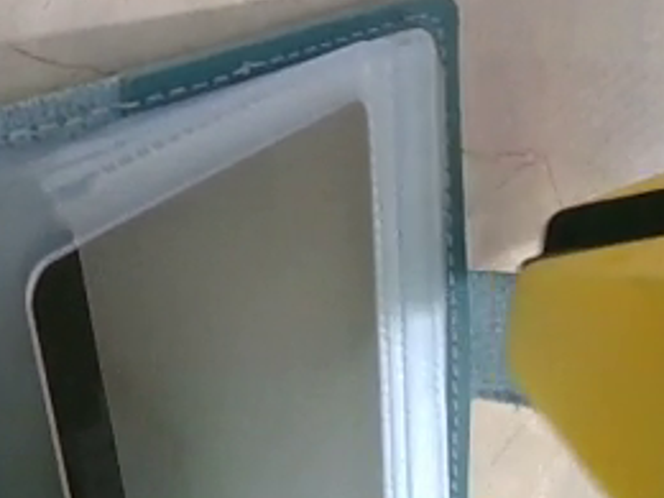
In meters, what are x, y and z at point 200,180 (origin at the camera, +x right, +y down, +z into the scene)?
(-0.014, -0.007, 0.106)

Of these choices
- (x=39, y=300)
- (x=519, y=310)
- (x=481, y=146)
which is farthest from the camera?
(x=481, y=146)

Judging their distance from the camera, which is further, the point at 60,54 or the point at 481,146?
the point at 481,146

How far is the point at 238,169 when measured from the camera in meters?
0.111

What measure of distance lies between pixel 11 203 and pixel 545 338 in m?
0.069

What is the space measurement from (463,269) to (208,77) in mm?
59

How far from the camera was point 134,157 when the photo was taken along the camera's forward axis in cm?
9.9

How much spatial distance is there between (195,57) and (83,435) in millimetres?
41

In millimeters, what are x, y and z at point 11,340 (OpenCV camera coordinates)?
(-30, 8, 90)

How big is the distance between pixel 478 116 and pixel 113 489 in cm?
8.2

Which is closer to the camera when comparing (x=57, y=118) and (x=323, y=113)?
(x=57, y=118)

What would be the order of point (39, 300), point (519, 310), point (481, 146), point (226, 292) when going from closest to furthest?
point (39, 300)
point (226, 292)
point (519, 310)
point (481, 146)

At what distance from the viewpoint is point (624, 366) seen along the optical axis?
113 mm

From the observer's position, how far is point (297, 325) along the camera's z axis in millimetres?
123

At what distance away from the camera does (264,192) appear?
0.115 meters

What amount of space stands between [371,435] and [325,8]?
58 mm

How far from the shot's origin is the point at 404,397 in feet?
0.475

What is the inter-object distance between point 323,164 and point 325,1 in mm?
20

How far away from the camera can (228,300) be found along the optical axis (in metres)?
0.112

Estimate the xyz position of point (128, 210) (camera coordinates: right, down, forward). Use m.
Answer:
(-0.020, -0.004, 0.099)

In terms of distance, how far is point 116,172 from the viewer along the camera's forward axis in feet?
0.319

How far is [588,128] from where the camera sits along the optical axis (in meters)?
0.183

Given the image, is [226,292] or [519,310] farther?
[519,310]
